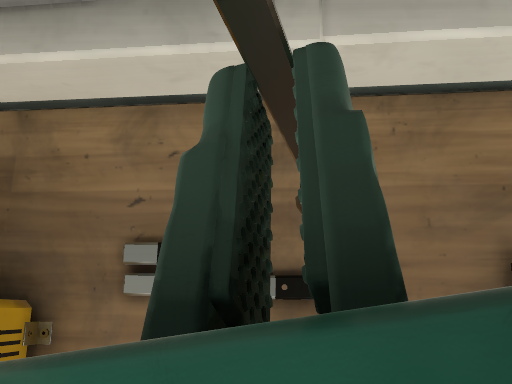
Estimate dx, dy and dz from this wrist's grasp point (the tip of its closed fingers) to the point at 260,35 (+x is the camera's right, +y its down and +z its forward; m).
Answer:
(-0.006, 0.003, -0.033)

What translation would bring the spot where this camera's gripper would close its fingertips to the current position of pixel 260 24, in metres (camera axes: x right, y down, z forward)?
(-0.006, 0.002, -0.036)

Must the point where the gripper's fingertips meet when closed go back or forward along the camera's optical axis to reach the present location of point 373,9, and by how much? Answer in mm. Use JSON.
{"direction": "forward", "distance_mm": 208}

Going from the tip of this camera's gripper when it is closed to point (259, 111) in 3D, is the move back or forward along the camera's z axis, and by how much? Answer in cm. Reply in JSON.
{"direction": "back", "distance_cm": 1.8}

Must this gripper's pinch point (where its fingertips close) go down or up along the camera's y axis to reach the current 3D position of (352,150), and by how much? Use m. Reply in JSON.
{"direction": "down", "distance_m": 0.031}

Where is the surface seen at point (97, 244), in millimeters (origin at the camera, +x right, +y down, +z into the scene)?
(-181, 60, 558)

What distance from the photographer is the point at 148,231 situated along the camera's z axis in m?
0.554

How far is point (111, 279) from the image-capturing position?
54.6cm

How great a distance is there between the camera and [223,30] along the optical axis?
1.187ft

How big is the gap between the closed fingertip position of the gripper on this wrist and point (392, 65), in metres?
0.265

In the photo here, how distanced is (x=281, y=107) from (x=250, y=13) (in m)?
0.037

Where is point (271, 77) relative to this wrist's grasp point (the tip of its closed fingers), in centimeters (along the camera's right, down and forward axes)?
(-0.3, 0.9, -1.8)

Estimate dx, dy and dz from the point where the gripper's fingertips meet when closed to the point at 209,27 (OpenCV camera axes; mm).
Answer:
(-42, -84, 223)

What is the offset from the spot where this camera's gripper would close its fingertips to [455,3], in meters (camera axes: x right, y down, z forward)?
(0.132, -0.094, 0.201)

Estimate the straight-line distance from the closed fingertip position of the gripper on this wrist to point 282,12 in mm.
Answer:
235

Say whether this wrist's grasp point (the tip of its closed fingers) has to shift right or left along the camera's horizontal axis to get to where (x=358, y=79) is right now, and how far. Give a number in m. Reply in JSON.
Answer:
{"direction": "right", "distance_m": 0.077}

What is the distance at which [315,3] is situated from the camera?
1.163 ft
